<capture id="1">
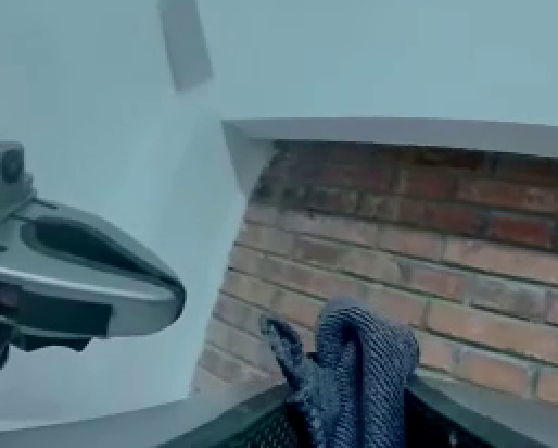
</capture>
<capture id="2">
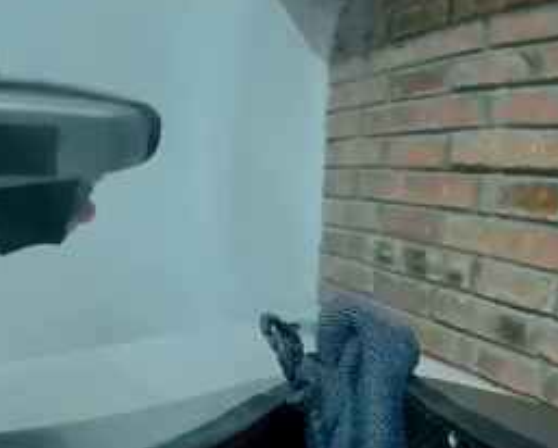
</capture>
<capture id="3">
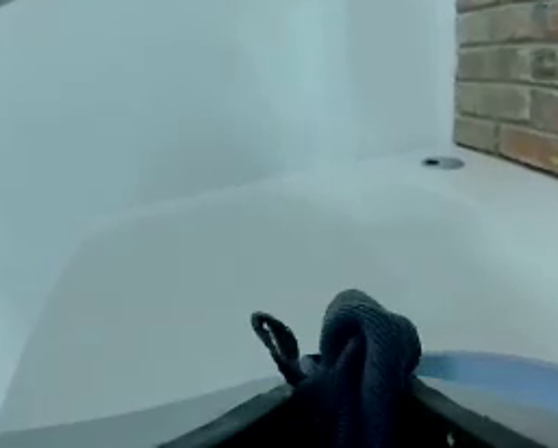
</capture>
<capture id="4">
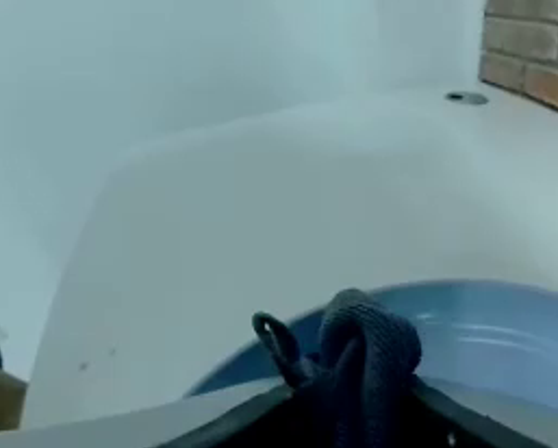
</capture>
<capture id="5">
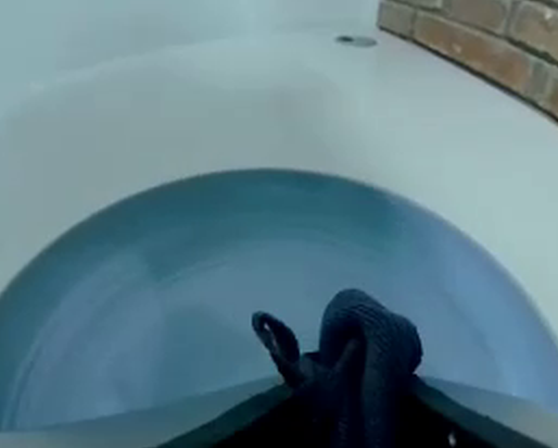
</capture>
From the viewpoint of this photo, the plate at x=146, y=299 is 0.17 m away.
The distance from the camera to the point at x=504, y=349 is 0.13 m.
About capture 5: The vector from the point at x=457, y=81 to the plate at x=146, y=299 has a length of 0.42 m.
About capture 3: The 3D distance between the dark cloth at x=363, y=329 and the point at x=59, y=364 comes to 0.22 m.
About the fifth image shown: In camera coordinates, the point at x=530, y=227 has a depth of 0.18 m.
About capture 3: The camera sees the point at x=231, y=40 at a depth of 0.43 m.
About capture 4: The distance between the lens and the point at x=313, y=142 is 0.36 m.
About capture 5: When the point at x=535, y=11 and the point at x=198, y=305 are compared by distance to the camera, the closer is the point at x=198, y=305.
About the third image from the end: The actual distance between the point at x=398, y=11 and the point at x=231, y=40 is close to 0.27 m.
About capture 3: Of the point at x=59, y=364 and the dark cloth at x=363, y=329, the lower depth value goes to the dark cloth at x=363, y=329.
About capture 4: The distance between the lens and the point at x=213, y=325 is 0.19 m.
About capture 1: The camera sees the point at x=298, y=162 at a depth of 0.78 m.
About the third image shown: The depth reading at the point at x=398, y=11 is 0.44 m.
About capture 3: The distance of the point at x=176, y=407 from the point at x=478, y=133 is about 0.55 m.
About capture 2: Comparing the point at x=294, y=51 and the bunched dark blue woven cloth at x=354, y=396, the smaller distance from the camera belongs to the bunched dark blue woven cloth at x=354, y=396.
